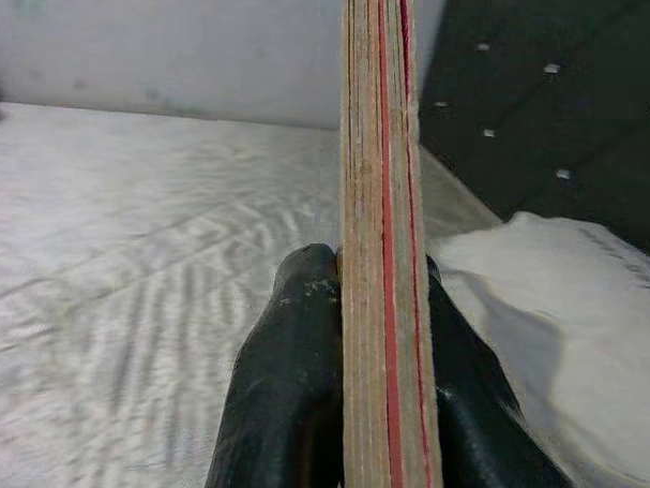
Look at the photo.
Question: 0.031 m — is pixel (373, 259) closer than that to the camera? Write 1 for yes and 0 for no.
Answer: 0

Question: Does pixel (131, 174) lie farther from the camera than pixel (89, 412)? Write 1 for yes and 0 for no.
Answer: 1

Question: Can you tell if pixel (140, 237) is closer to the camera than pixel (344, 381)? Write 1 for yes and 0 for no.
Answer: 0

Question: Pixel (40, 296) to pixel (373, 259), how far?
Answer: Best guess: 0.702 m.

